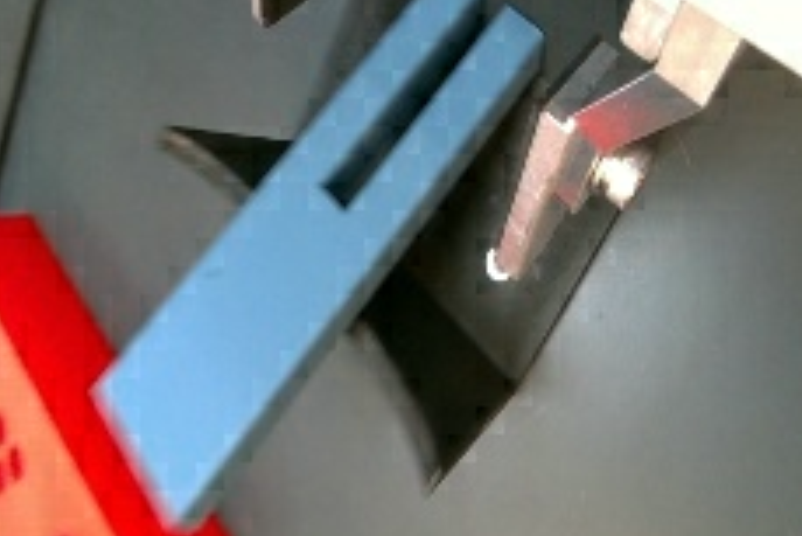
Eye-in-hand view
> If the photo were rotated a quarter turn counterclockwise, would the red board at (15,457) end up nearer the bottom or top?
bottom
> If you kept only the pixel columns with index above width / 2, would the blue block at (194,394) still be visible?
no
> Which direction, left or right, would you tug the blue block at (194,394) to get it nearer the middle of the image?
right
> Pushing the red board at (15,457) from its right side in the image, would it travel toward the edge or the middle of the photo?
the edge
